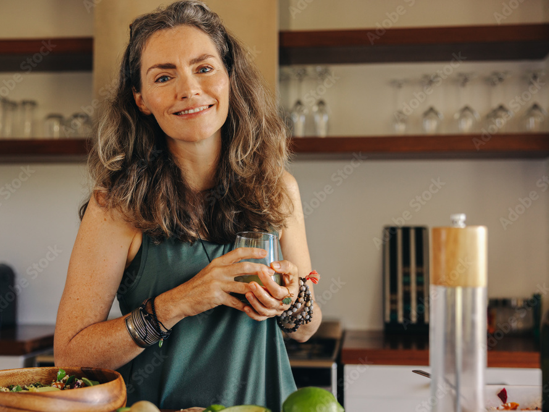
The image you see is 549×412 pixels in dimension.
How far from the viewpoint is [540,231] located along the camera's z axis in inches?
98.4

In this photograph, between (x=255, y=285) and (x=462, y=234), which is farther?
(x=255, y=285)

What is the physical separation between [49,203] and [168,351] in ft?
6.57

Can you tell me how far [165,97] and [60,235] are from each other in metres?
1.94

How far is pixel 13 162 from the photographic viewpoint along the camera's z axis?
106 inches

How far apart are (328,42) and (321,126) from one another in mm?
392

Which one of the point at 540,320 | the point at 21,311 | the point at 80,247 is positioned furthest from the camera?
the point at 21,311

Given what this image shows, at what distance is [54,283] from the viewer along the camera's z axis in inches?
106

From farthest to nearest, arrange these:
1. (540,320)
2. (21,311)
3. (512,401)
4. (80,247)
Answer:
1. (21,311)
2. (540,320)
3. (80,247)
4. (512,401)

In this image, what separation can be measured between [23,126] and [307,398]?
2.51m

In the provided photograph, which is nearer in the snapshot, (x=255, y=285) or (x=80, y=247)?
(x=255, y=285)

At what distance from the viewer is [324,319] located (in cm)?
256

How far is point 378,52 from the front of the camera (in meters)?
2.44

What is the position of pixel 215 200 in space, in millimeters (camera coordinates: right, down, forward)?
(-139, -13, 1186)

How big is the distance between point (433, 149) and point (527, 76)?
660mm

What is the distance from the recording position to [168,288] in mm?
1096

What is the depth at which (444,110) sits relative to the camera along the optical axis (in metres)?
2.58

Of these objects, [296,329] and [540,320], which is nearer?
[296,329]

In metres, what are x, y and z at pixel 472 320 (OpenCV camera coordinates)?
(0.21, 0.12, 0.55)

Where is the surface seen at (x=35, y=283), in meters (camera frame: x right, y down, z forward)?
(-1.30, 0.42, 2.71)

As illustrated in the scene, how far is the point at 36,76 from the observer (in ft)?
9.16

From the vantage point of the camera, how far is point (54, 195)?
274cm

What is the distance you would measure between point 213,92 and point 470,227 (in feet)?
2.32
